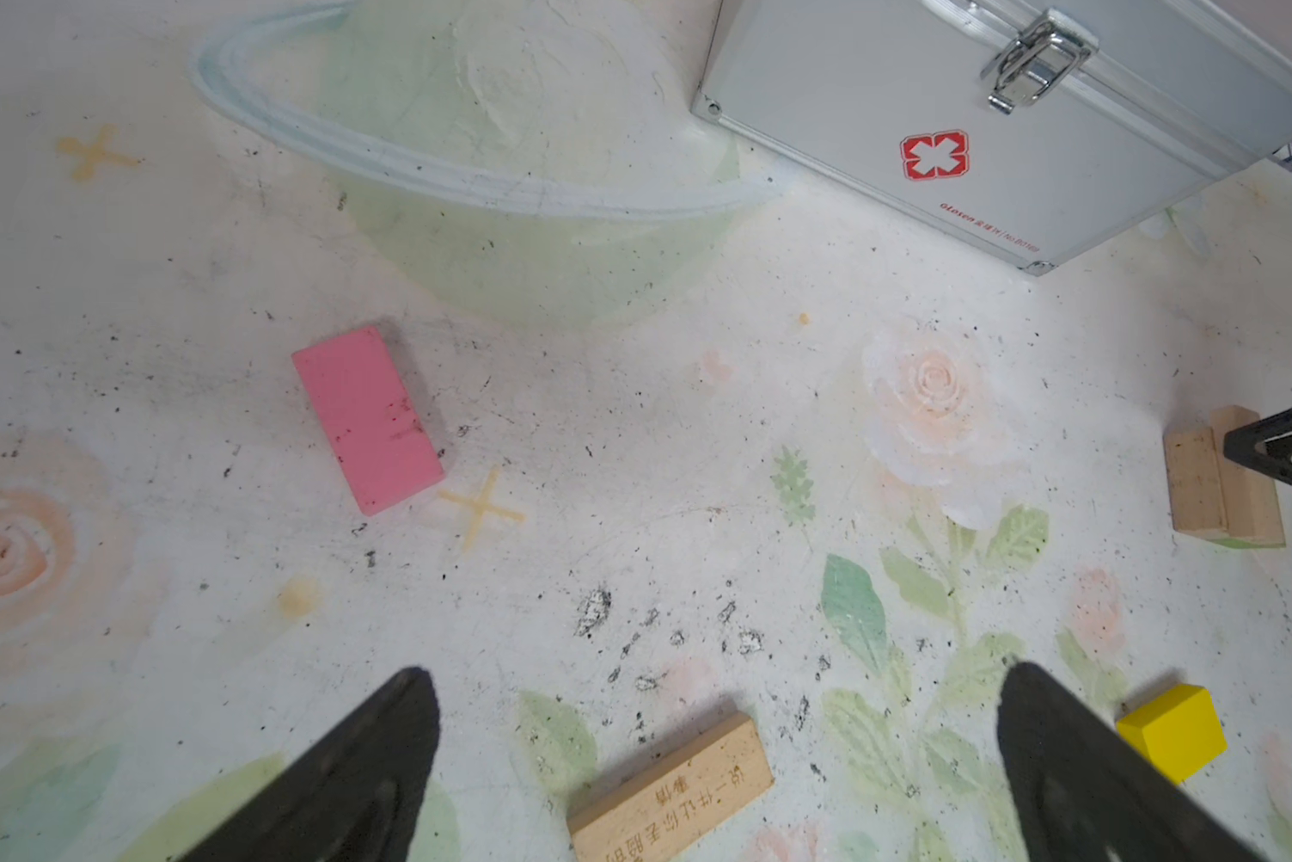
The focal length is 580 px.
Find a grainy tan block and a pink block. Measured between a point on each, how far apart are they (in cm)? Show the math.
Grainy tan block: pixel (631, 830), depth ≈ 20.7 cm
Pink block: pixel (356, 389), depth ≈ 21.2 cm
Difference in the image plane ≈ 17.8 cm
Depth difference = 21.2 - 20.7 = 0.5 cm
Distance = sqrt(difference in the image plane^2 + depth difference^2) = sqrt(17.8^2 + 0.5^2) = 17.8 cm
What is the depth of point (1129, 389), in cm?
39.3
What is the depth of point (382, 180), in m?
0.250
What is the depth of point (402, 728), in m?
0.085
